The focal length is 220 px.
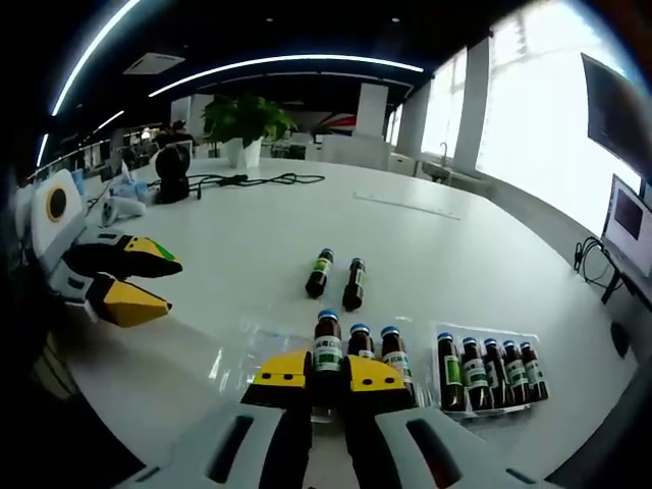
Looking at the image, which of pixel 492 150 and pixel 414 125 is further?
pixel 414 125

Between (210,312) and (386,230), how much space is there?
295 mm

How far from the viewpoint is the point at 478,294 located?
0.23 metres

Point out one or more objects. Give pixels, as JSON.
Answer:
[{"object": "clear plastic tray box", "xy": [267, 346]}]

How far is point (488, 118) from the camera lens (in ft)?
4.73

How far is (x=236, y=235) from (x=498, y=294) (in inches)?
15.07

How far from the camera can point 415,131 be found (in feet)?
13.22

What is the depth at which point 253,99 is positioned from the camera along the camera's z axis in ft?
2.00

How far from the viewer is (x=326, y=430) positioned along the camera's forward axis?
0.303 ft

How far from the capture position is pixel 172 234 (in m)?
0.27

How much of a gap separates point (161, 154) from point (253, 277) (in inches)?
16.54

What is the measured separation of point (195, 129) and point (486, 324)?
226.32 inches

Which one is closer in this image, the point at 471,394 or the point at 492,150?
the point at 471,394

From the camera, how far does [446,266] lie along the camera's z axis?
0.28 m

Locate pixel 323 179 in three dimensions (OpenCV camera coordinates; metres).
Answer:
(-0.038, -0.227, 0.667)

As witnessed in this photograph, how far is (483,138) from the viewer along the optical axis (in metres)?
1.58

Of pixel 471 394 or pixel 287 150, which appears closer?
pixel 471 394

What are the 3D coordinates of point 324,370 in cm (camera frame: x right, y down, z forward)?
(-0.5, 5.6, 8.9)
